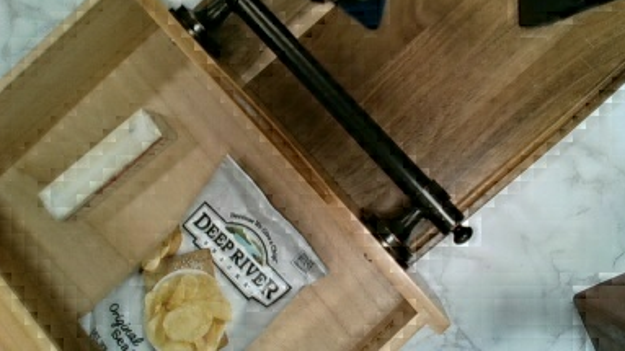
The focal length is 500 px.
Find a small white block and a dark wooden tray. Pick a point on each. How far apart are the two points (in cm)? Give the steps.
Small white block: pixel (100, 162), depth ≈ 41.7 cm
Dark wooden tray: pixel (488, 82), depth ≈ 44.1 cm
Difference across the image ≈ 33.4 cm
Depth difference = 44.1 − 41.7 = 2.4 cm
Total distance = √(difference across the image² + depth difference²) = √(33.4² + 2.4²) = 33.5 cm
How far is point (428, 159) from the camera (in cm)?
44.1
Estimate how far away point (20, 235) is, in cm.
44.8
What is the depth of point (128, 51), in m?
0.45
